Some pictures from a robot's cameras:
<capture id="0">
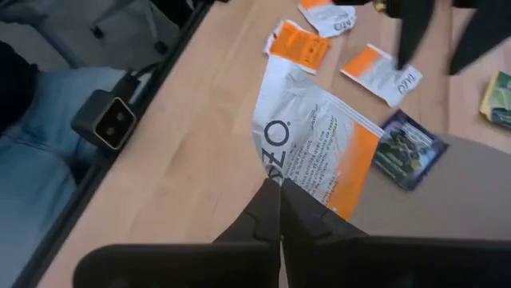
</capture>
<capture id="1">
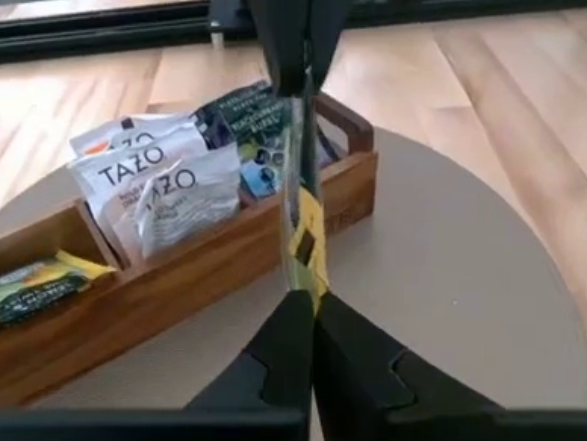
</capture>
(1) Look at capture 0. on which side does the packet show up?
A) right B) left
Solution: A
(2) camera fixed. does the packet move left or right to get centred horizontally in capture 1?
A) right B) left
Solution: A
